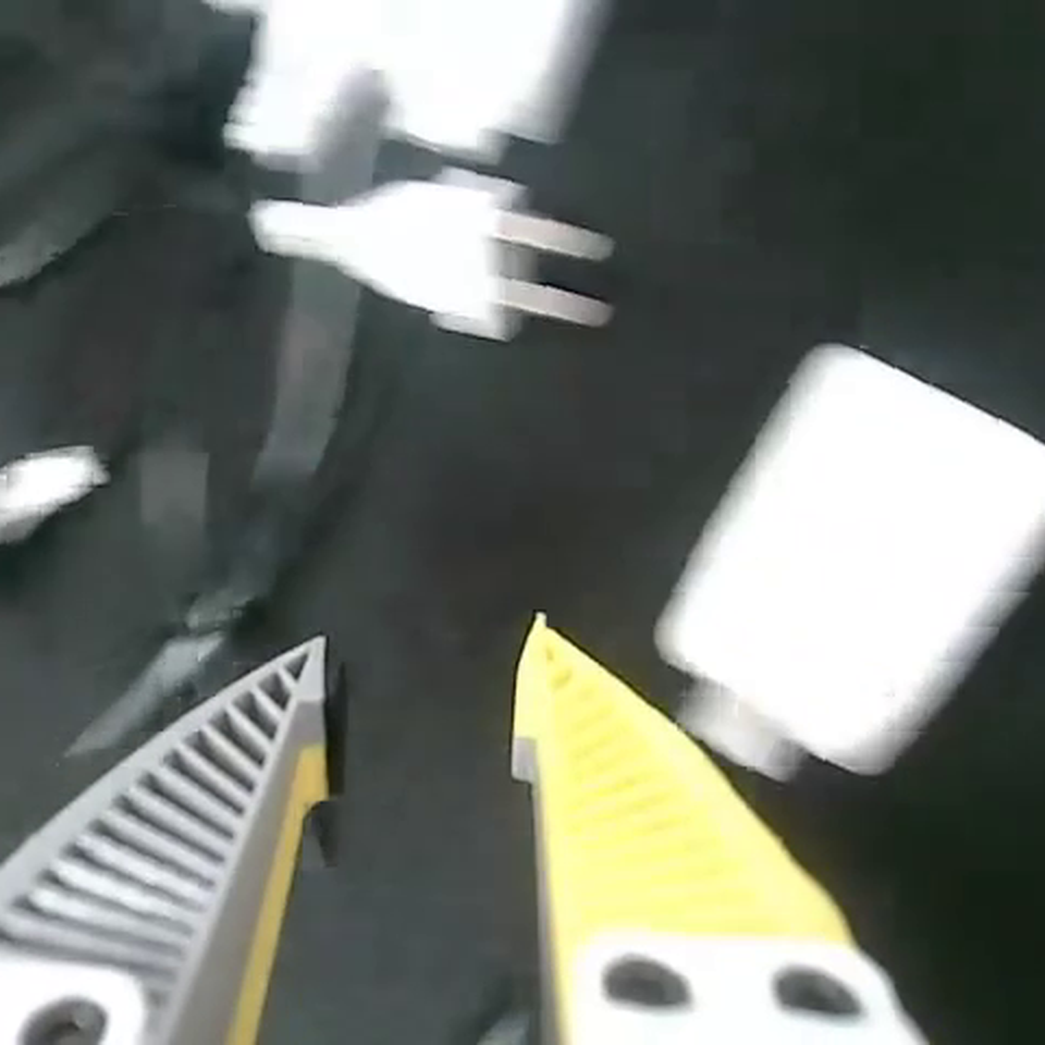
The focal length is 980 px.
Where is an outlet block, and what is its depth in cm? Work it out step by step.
Pixel: (863, 567)
Edges: (749, 767), (960, 402)
Size in the image = sqrt((960 - 749)**2 + (767 - 402)**2) = 422 px
Actual size ~ 6.3 cm
Depth = focal length * actual size / size in the image = 980 * 6.3 / 422 = 14.6 cm
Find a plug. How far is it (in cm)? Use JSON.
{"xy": [427, 240], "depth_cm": 18.0}
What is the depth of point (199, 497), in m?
0.19
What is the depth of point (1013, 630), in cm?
14.2
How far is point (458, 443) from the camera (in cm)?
17.2
